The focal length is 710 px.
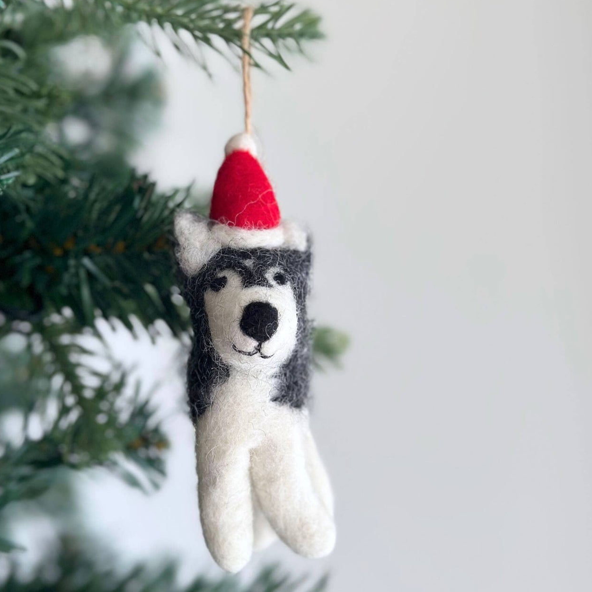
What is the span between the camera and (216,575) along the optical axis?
0.64 meters

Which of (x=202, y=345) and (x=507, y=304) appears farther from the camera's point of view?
(x=507, y=304)

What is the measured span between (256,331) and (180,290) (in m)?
0.06

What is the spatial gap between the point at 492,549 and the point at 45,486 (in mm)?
458

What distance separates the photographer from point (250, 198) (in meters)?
0.29

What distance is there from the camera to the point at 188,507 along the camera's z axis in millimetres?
870

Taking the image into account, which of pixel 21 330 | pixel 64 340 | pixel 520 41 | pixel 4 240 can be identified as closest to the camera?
pixel 4 240

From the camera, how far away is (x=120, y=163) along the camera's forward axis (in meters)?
0.52

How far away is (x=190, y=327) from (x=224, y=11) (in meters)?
0.15

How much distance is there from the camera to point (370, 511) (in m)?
0.76

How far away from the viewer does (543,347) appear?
0.67 meters

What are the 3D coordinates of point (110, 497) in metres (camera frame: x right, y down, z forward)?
(-0.23, 0.25, 0.88)

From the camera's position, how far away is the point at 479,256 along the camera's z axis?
69 cm

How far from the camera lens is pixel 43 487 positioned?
17.0 inches

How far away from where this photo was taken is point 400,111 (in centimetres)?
72

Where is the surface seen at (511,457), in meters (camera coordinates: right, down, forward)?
(0.21, 0.16, 0.69)

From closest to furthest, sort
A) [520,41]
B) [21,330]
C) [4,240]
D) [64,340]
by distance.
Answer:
1. [4,240]
2. [21,330]
3. [64,340]
4. [520,41]

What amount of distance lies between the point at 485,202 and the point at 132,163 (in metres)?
0.33

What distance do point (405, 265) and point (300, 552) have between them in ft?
1.54

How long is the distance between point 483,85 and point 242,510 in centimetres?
53

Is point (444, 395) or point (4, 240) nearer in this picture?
point (4, 240)

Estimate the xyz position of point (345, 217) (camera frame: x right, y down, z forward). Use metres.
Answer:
(0.05, -0.08, 0.75)

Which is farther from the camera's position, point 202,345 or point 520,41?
point 520,41
